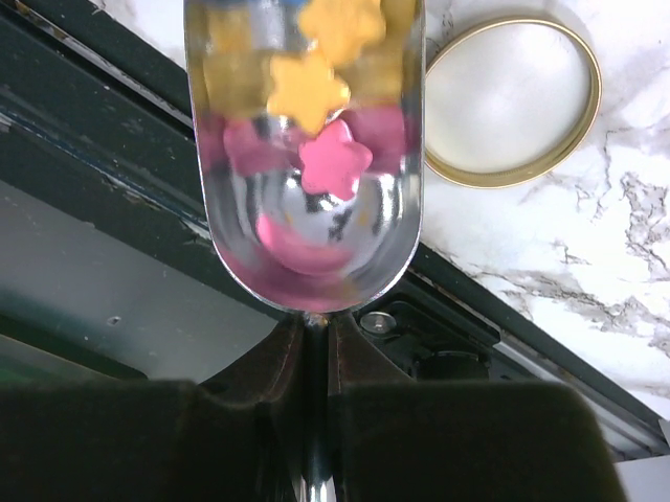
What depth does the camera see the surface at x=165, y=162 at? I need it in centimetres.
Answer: 25.8
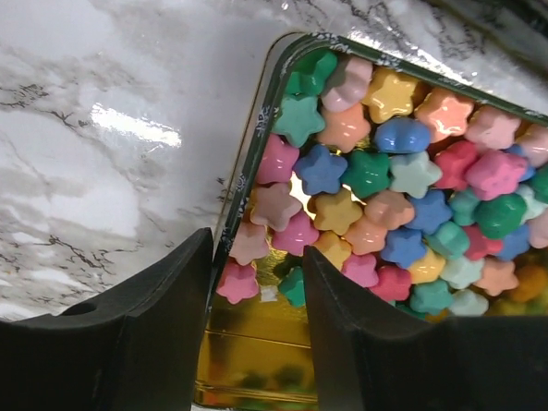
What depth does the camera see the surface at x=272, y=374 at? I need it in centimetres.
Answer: 19.7
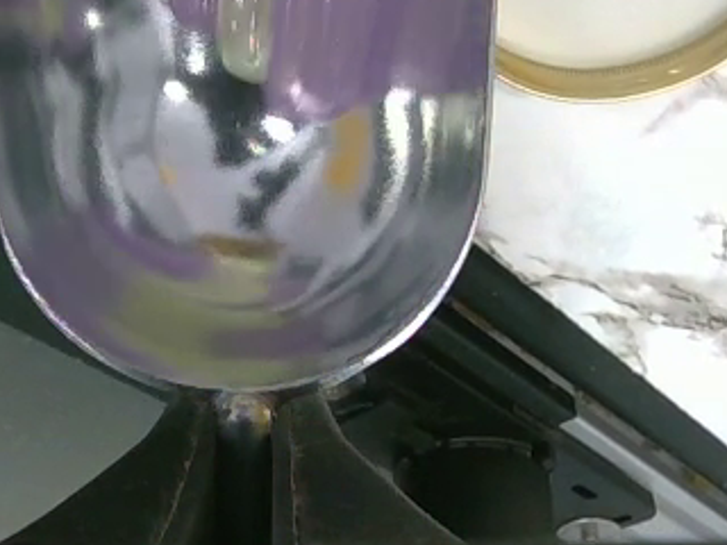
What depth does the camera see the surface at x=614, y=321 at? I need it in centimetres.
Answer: 33.0
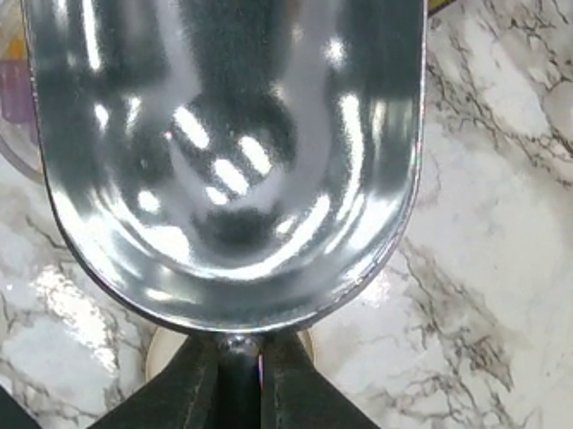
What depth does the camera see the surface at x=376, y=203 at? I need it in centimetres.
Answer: 12.7
